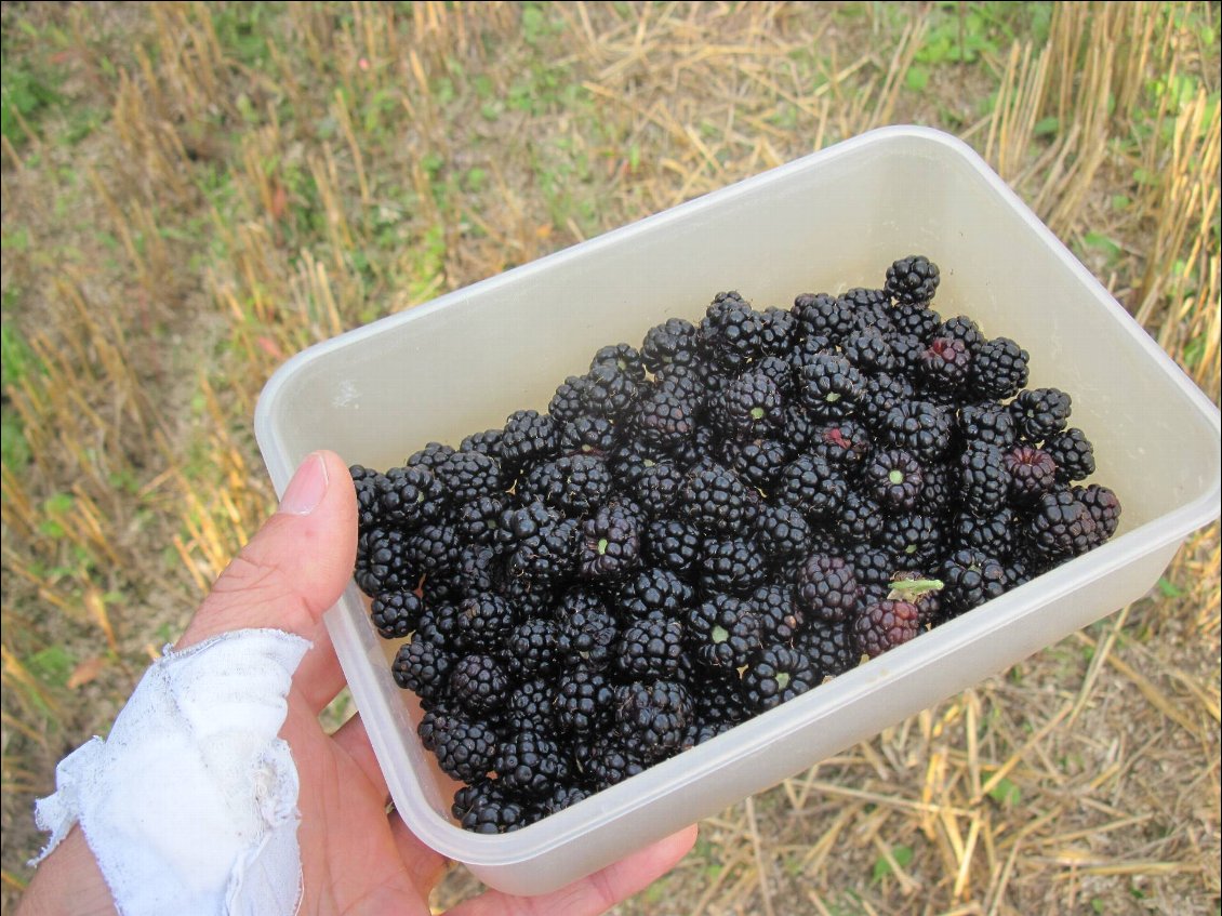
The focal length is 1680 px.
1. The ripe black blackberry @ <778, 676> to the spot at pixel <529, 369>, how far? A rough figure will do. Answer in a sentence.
The distance from the ripe black blackberry @ <778, 676> to the spot at pixel <529, 369> is 12 cm.
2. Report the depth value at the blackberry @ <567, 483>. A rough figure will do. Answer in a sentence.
Looking through the camera, the blackberry @ <567, 483> is about 40 cm away.
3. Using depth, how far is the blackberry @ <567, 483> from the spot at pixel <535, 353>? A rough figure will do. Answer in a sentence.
As the crow flies, the blackberry @ <567, 483> to the spot at pixel <535, 353> is 6 cm.
